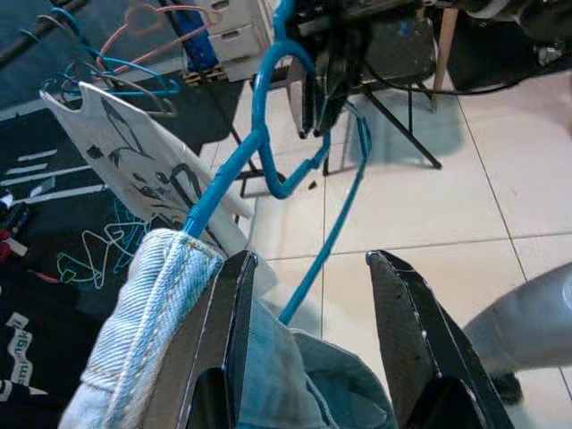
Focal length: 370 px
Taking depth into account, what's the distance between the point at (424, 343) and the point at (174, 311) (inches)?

approx. 2.3 inches

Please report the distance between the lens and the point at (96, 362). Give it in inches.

approx. 3.3 inches

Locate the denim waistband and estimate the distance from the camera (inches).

(153, 323), 3.4 inches

